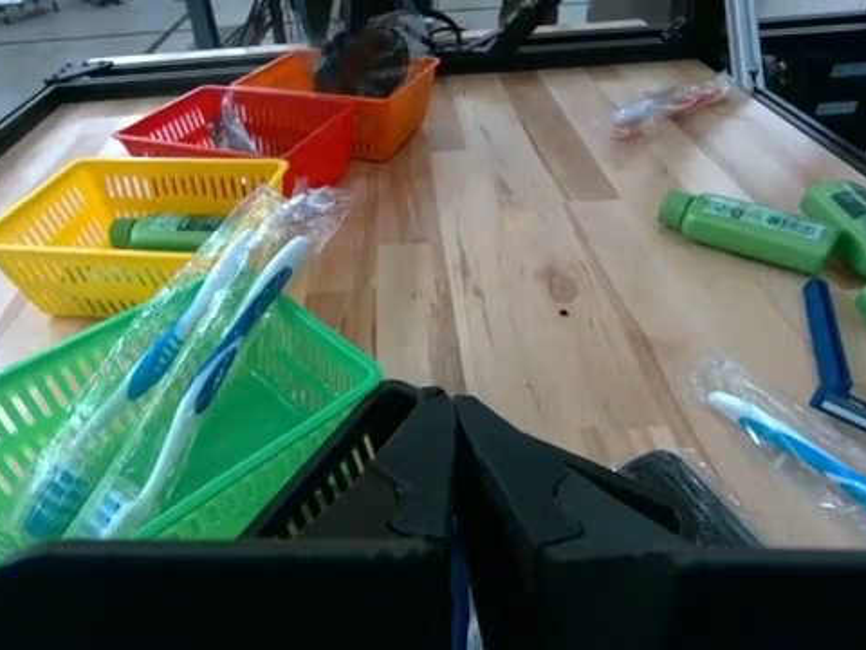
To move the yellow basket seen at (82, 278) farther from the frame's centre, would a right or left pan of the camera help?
right
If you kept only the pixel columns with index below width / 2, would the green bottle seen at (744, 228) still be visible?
no
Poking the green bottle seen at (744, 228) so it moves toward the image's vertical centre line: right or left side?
right
